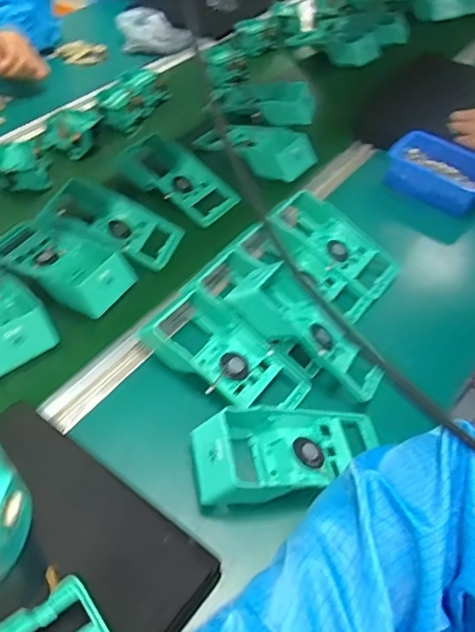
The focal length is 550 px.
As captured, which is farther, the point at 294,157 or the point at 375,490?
the point at 294,157

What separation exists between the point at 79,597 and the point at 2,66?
0.855 meters

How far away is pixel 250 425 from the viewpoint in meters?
0.551

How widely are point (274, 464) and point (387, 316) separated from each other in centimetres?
60.3

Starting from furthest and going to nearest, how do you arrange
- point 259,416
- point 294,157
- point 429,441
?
point 294,157, point 259,416, point 429,441

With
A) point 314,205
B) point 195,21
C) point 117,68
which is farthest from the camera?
point 195,21

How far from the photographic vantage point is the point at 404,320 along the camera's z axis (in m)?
1.066

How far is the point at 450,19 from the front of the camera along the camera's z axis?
4.576 ft

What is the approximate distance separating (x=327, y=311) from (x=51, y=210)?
38.7 cm

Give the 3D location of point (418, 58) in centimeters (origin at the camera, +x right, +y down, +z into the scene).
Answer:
(34.9, -50.1, 110.0)

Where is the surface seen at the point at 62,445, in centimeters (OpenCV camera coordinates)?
(-16.4, 12.2, 50.4)

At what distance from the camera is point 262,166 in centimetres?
83.7

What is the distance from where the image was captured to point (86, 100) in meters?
0.897

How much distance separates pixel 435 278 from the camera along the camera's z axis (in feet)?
3.098

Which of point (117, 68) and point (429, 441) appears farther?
point (117, 68)

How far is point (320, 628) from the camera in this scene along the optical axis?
11.34 inches

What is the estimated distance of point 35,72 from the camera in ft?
3.058

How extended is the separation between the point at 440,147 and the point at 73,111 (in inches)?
23.48

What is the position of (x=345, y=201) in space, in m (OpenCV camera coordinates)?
(0.171, -0.183, 0.892)

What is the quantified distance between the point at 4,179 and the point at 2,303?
24.1 cm

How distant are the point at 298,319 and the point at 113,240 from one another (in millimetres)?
259

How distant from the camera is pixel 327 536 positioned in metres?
0.327

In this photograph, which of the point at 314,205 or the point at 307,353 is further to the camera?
the point at 314,205
